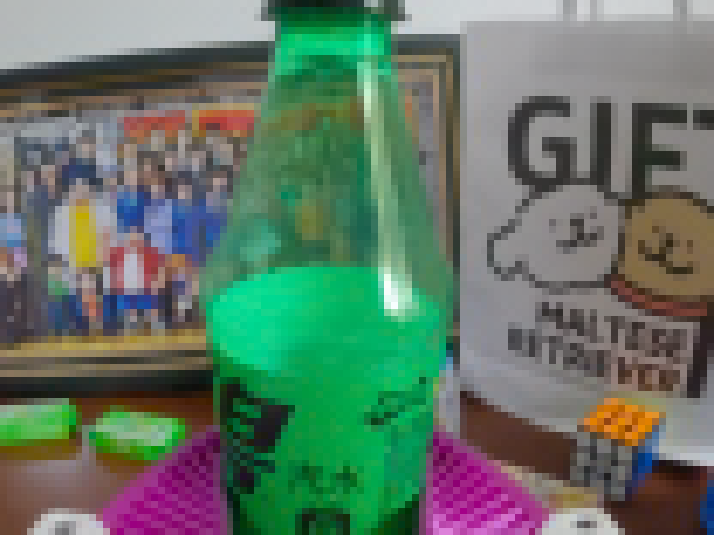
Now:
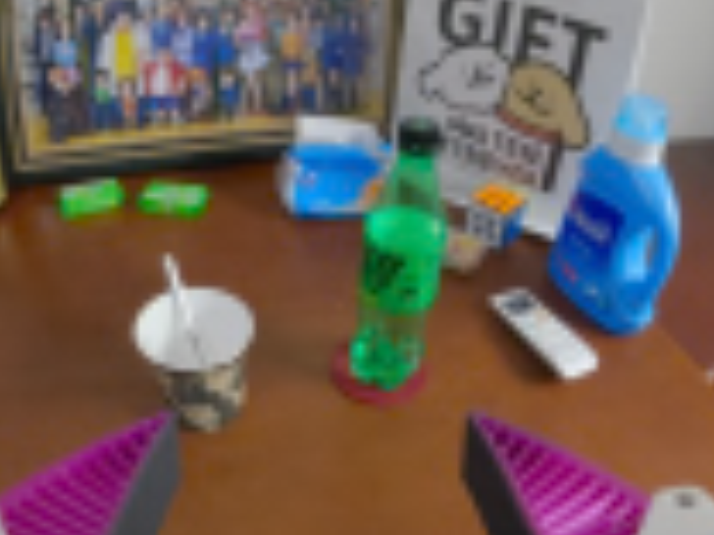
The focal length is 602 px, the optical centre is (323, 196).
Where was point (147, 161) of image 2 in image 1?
[119, 379]
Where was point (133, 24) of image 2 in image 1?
[94, 194]
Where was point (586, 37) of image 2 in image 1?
out of view
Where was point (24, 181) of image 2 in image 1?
out of view
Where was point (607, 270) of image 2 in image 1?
out of view
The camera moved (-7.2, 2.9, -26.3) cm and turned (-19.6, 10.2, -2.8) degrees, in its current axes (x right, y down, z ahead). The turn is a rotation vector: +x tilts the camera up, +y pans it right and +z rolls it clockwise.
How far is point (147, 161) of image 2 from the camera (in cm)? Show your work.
Same point in image 1: (119, 379)
Lens distortion: too large to triangulate
Depth by eye ≈ 82.9 cm
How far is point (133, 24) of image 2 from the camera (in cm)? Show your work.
Same point in image 1: (94, 194)
Lens distortion: too large to triangulate
Depth by eye ≈ 76.7 cm
